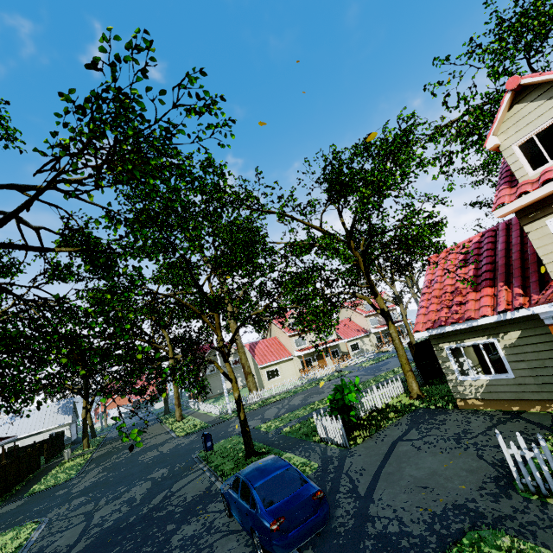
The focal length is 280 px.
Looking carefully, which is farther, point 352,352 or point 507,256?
point 352,352

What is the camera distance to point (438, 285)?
12656 millimetres

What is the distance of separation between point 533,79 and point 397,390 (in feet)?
45.8

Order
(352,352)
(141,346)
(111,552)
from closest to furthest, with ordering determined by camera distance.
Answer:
(141,346)
(111,552)
(352,352)

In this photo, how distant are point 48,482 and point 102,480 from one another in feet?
24.0

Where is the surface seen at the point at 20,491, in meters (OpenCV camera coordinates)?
(-18.79, 15.75, 20.28)

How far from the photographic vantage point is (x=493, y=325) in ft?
32.6

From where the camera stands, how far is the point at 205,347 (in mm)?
52281

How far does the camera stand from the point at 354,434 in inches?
455

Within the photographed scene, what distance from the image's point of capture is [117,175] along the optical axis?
215 inches

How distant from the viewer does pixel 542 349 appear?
29.0 ft

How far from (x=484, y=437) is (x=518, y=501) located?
3.04 m

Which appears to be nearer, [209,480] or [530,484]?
[530,484]

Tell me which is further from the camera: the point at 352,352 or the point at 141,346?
the point at 352,352

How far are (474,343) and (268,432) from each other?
483 inches

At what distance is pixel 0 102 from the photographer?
28.4 ft

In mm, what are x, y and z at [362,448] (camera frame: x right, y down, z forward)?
(3216, 6449, 10344)

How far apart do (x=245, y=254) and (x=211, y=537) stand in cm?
994

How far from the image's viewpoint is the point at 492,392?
10.2 m

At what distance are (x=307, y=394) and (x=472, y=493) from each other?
20898 mm

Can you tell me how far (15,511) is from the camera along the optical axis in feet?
51.3

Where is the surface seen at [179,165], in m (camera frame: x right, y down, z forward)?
(-2.22, -2.54, 6.32)

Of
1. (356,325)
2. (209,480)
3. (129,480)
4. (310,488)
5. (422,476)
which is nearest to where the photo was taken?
(310,488)
